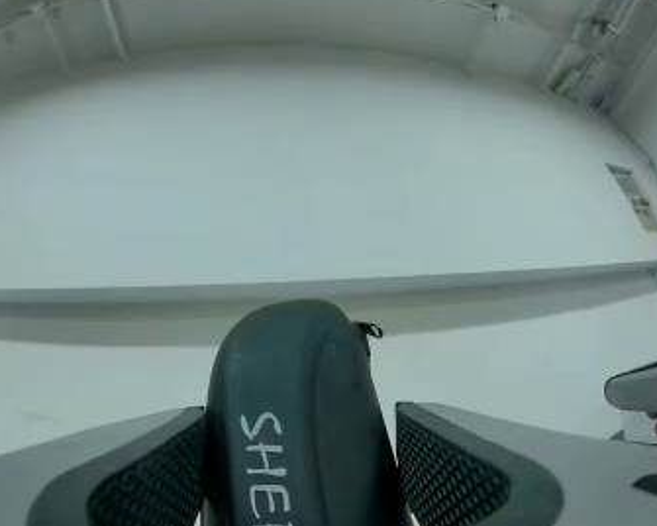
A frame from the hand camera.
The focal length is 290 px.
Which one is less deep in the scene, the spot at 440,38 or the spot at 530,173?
the spot at 530,173
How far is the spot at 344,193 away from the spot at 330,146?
266 mm
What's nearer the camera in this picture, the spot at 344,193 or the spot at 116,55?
the spot at 344,193
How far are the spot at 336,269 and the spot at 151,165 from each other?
836 mm
